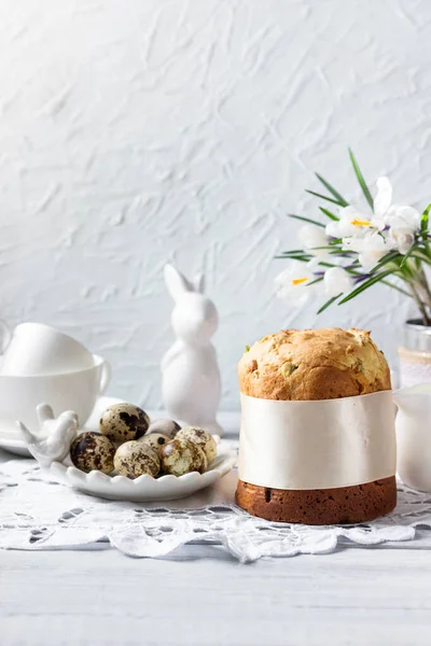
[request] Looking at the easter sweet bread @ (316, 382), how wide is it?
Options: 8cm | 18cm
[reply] 8cm
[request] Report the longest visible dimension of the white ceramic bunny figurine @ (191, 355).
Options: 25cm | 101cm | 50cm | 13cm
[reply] 13cm
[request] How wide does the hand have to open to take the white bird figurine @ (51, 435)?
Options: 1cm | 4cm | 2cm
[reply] 4cm
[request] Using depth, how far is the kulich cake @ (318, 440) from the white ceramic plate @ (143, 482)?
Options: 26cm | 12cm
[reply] 12cm
